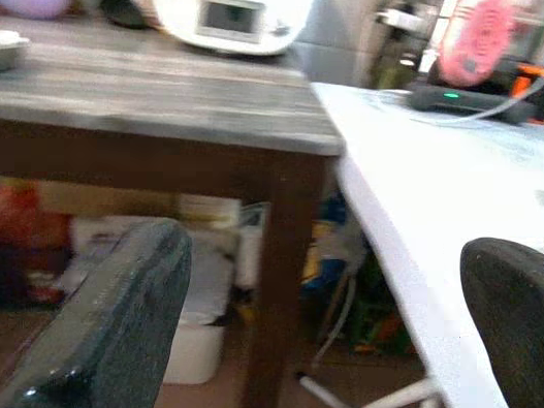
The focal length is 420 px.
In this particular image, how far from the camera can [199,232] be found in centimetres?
103.6

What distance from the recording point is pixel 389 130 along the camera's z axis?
0.53 meters

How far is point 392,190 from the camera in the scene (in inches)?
13.99

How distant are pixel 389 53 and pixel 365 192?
0.67 m

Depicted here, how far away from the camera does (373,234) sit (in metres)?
0.34

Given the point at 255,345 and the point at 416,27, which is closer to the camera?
the point at 255,345

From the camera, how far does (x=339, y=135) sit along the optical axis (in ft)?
1.54

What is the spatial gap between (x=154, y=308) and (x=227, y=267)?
2.975 ft

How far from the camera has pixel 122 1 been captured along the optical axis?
911mm

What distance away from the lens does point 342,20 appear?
3.445 ft

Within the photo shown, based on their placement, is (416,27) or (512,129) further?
(416,27)

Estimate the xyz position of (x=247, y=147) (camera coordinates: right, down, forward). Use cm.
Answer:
(-2.6, -6.1, 45.3)

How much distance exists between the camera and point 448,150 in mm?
487

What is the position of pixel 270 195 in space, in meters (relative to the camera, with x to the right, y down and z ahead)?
(-0.001, -0.009, 0.495)

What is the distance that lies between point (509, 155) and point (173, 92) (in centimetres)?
42.1

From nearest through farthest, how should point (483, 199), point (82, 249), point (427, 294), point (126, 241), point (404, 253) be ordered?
point (126, 241)
point (427, 294)
point (404, 253)
point (483, 199)
point (82, 249)

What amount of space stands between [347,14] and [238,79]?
54.6 cm

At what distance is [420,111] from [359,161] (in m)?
0.31

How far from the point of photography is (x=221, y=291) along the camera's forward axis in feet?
2.94

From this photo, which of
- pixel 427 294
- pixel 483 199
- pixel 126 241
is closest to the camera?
pixel 126 241

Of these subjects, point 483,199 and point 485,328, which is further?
point 483,199

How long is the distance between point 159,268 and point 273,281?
1.598 ft

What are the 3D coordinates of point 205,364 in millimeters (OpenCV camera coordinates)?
(-150, 365, 946)
